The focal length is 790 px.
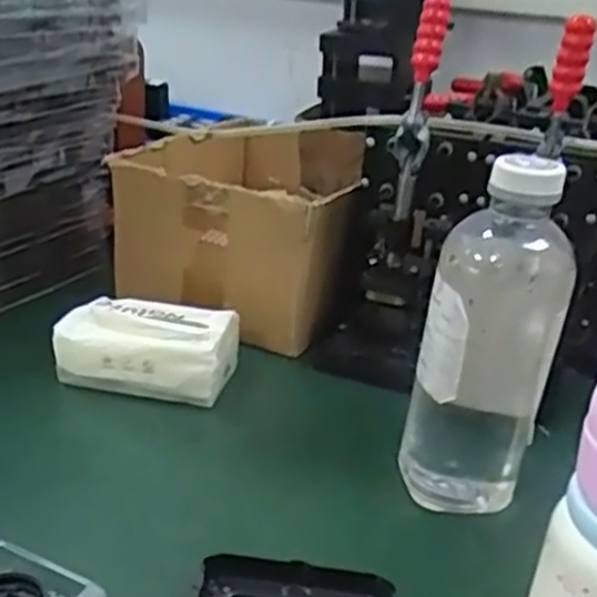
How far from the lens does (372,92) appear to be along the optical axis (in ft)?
3.432

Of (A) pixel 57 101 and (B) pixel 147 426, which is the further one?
(A) pixel 57 101

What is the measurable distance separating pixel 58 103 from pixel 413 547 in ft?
1.764

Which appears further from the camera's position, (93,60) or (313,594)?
(93,60)

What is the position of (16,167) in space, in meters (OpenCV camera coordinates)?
(-0.272, -0.127, 0.759)

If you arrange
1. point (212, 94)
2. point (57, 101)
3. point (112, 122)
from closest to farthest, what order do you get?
point (57, 101) → point (112, 122) → point (212, 94)

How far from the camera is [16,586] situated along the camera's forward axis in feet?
1.390

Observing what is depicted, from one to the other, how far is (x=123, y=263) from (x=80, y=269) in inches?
5.29

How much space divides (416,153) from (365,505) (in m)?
0.287

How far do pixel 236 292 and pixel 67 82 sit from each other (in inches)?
10.41

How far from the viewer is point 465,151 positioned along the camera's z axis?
0.691 meters

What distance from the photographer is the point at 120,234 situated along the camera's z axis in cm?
76.1

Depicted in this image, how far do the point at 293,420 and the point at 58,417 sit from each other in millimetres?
194

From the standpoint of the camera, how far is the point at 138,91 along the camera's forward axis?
92.8 centimetres

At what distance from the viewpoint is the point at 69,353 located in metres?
0.642

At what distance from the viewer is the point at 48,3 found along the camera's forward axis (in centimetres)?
73.9

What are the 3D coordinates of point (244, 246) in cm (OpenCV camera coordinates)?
(-4.9, -4.6, 72.6)

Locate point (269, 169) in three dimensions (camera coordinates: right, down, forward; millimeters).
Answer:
(-36, -150, 951)

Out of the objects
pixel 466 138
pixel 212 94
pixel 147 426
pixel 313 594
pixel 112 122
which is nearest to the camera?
pixel 313 594

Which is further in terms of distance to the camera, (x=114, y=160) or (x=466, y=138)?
(x=114, y=160)

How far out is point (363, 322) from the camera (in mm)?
744

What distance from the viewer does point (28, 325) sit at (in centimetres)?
74.1

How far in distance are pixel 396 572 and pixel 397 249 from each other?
30.1 cm
